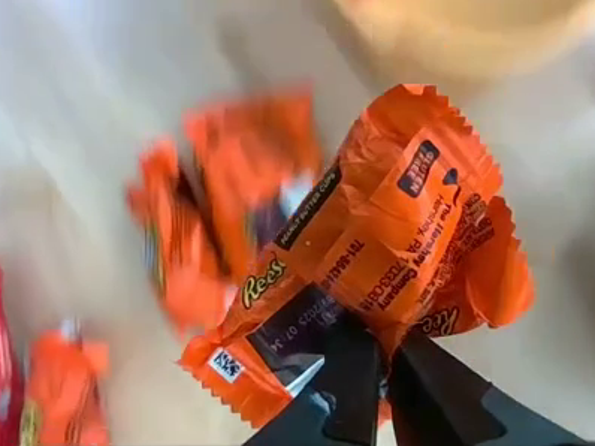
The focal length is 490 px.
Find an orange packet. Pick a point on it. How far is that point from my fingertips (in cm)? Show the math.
Where the fingertips would meet: at (392, 349), depth ≈ 10.9 cm
Orange packet: at (65, 424), depth ≈ 18.2 cm
Ahead = object depth - fingertip depth = 18.2 - 10.9 = 7.3 cm
Right of the fingertips ≈ -11.6 cm
Down from the fingertips ≈ 4.1 cm
Straight-line distance = √(ahead² + right² + down²) = √(7.3² + (-11.6)² + 4.1²) = 14.3 cm
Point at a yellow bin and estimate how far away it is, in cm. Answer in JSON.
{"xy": [470, 39], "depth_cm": 19.5}
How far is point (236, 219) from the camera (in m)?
0.180
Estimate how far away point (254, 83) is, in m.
0.199
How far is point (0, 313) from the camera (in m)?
0.187
